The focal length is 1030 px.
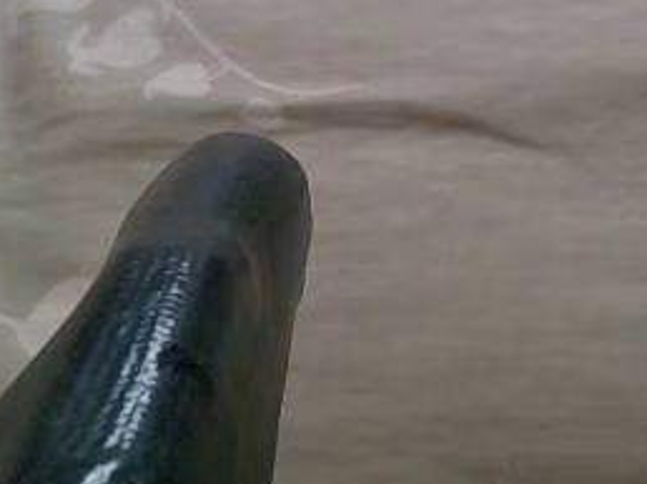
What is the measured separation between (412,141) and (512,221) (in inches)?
1.27

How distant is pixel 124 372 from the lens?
6.5 cm

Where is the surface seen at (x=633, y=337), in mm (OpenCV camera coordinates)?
(67, 21, 214)

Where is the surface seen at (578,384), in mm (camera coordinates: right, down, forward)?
(53, 30, 211)

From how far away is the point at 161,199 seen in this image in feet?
0.296

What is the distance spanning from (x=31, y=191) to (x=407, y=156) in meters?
0.089

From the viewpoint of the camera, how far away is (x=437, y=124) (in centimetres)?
24.4

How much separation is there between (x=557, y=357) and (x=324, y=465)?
5.3cm

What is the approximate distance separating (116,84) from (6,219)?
0.043m

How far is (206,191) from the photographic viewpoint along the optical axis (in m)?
0.089

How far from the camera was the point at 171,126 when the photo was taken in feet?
0.829

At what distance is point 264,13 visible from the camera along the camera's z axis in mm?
268

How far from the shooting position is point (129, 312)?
7.0 centimetres

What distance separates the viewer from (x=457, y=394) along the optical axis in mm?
214

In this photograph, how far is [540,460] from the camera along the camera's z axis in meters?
0.207

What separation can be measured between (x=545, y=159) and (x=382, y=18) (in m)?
0.060

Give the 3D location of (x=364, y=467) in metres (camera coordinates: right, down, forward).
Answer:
(0.009, 0.046, 0.211)

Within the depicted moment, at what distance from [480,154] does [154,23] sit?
95 millimetres
